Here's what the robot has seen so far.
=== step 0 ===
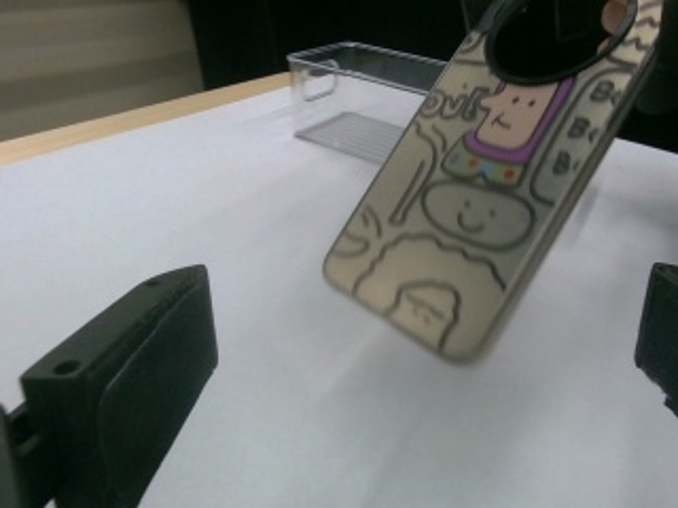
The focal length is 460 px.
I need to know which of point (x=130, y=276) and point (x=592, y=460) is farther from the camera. point (x=130, y=276)
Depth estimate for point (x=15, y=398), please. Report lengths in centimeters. 20.5 cm
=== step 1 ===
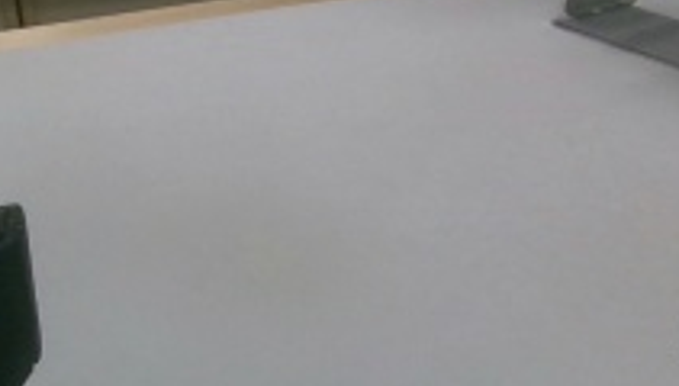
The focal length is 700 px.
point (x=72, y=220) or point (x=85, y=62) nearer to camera point (x=72, y=220)
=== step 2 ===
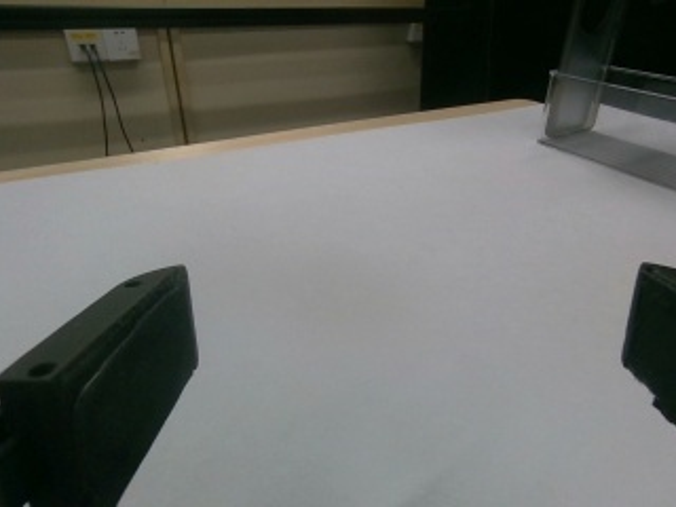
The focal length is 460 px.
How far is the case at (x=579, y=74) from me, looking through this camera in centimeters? 45.7 cm
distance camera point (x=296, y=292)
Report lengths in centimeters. 25.3 cm
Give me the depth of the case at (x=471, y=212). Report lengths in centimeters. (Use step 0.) 16.2 cm
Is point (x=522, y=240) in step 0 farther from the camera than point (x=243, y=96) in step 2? nope
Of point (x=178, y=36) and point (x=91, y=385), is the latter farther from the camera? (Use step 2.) nope
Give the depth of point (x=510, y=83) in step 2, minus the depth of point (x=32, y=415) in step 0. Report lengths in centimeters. 138.6 cm
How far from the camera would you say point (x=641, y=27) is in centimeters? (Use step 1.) 46.0 cm
